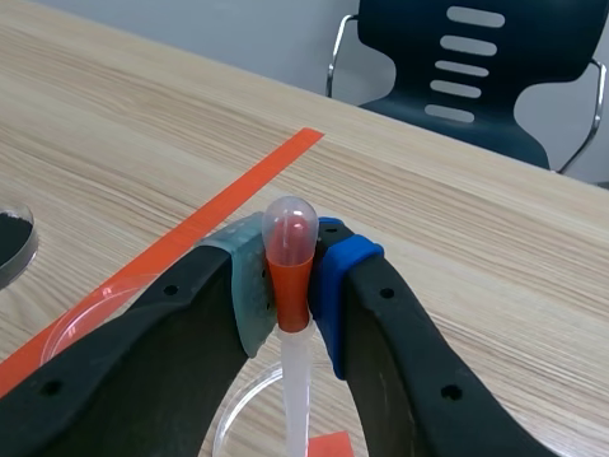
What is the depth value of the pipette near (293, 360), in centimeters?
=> around 12.7 cm
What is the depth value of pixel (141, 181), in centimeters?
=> around 35.0 cm
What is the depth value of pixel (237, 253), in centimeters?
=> around 9.4 cm
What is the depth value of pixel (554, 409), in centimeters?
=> around 23.3 cm
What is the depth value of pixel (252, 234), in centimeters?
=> around 9.9 cm
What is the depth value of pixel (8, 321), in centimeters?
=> around 25.6 cm
